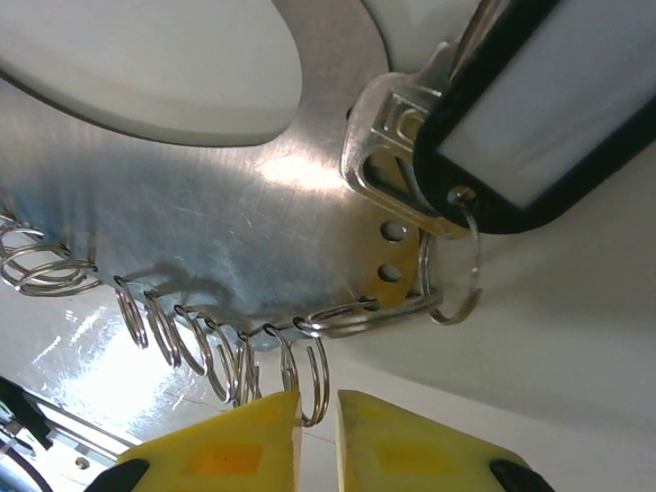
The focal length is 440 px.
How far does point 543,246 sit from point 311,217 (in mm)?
38

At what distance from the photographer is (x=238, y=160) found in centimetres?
7.9

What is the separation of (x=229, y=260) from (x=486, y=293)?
0.05 meters

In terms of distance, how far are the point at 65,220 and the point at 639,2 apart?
0.409ft

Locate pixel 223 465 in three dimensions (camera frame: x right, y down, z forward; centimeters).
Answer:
(-1.7, 3.5, 7.0)

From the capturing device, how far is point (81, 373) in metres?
0.19

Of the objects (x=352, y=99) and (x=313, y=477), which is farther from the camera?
(x=313, y=477)

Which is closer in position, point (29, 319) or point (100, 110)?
point (100, 110)

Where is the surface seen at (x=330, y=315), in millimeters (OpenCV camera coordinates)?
(1, 14, 89)

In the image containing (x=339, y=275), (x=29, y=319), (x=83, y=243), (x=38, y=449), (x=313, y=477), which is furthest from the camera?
(x=38, y=449)

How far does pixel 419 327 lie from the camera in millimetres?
84

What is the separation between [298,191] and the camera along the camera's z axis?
0.08 metres

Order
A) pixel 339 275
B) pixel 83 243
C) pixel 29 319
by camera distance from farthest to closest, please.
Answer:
pixel 29 319
pixel 83 243
pixel 339 275

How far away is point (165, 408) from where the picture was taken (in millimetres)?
171

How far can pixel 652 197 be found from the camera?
0.181ft

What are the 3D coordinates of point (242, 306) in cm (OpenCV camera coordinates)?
(-2.0, 1.4, 10.5)

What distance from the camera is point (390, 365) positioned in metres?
0.10

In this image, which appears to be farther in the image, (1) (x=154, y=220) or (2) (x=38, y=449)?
(2) (x=38, y=449)

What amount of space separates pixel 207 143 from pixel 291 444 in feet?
0.18

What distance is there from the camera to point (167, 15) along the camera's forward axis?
0.07 meters

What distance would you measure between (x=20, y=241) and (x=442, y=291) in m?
0.13

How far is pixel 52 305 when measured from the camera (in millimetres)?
156
